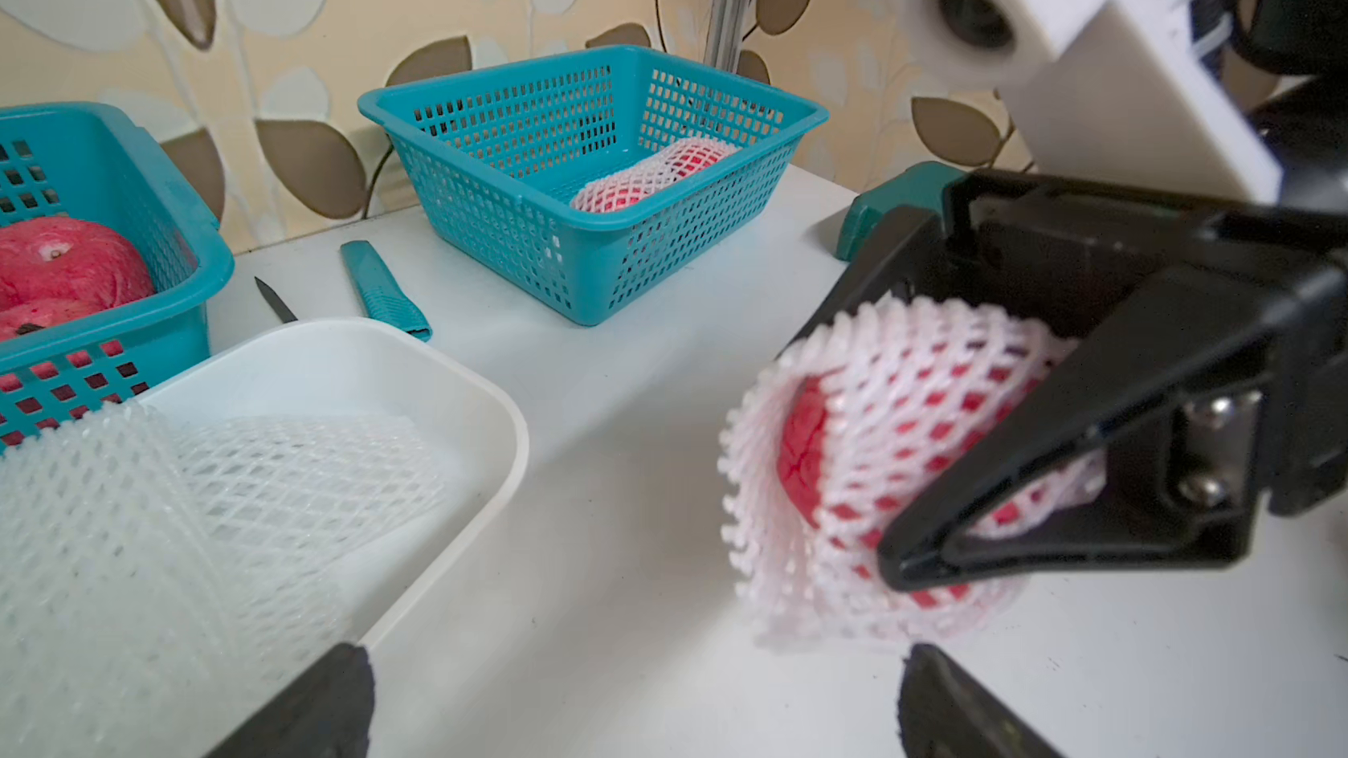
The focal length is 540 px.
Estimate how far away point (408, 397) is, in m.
0.29
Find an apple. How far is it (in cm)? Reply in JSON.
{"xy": [63, 258], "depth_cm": 29.0}
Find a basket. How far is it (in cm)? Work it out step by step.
Pixel: (508, 135)
Opposite edges: (429, 218), (796, 146)
Size in the image = √((796 - 429)² + (218 - 146)²) = 374 px
True size ≈ 32.5 cm
Depth = focal length · true size / size in the image = 540 · 32.5 / 374 = 46.9 cm
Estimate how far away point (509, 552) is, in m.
0.27
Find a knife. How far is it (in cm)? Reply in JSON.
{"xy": [385, 302], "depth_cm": 37.5}
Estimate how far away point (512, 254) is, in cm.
39.8
